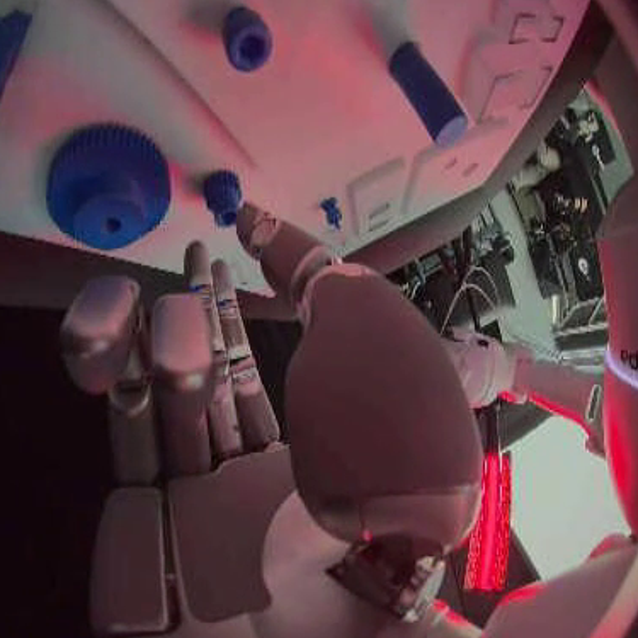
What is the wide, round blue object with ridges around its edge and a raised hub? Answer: A blue gear
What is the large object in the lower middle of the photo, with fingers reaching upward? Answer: It is a robotic hand.
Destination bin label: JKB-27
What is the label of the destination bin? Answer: The destination bin is labelled JKB-27.
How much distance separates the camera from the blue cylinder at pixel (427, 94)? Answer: 70 mm
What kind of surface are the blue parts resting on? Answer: They are on a pale, smooth surface with shallow raised outlines, tinted pink by the light.
